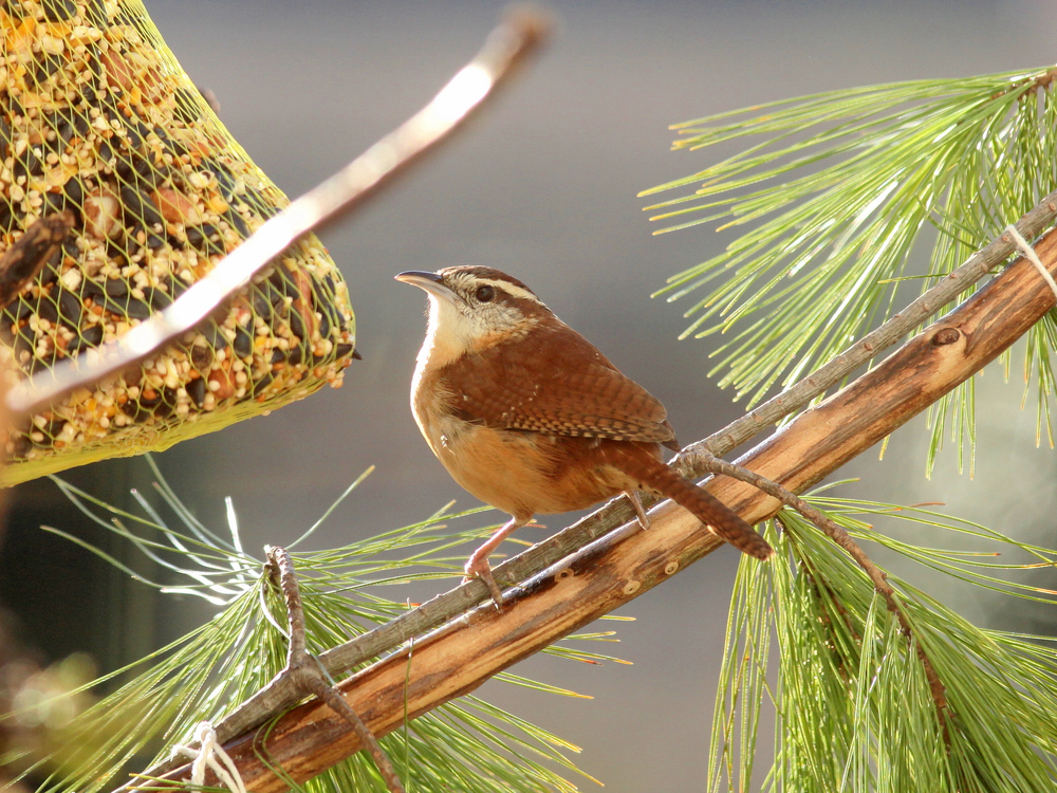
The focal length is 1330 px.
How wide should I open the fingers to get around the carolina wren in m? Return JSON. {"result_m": 0.072}
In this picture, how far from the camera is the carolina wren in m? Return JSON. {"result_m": 0.359}
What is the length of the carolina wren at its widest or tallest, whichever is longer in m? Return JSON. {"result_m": 0.127}
